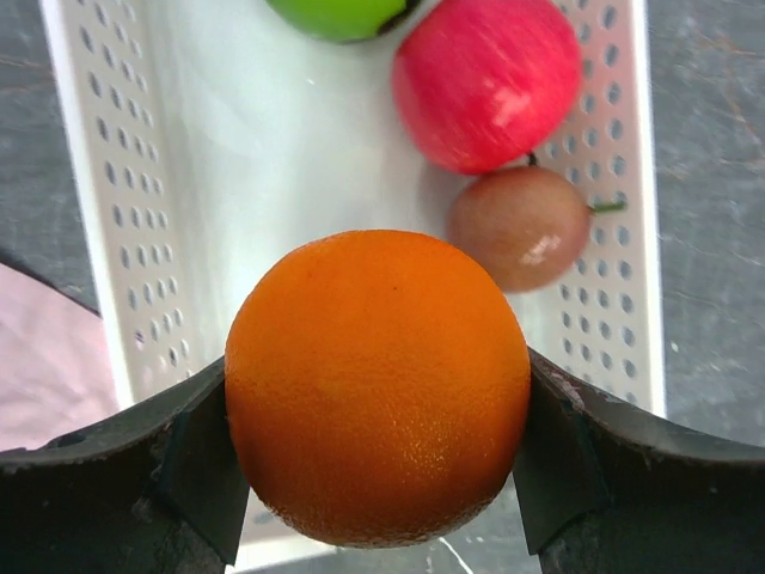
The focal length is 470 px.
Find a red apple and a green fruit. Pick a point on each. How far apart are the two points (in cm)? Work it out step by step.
Red apple: at (487, 72), depth ≈ 17.9 cm
Green fruit: at (336, 20), depth ≈ 18.9 cm
Difference across the image ≈ 6.5 cm
Depth difference = 18.9 - 17.9 = 1.0 cm
Distance = √(difference across the image² + depth difference²) = √(6.5² + 1.0²) = 6.6 cm
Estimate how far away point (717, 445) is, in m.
0.066
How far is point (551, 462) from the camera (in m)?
0.098
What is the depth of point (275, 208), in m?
0.238
